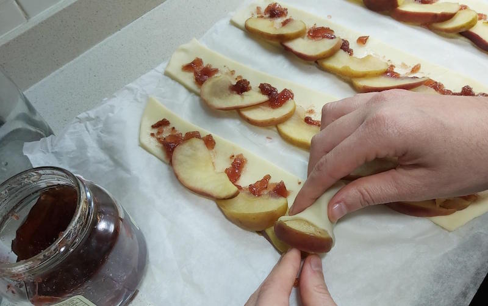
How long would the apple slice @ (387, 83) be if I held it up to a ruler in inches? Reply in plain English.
The real-world length of the apple slice @ (387, 83) comes to approximately 2.4 in.

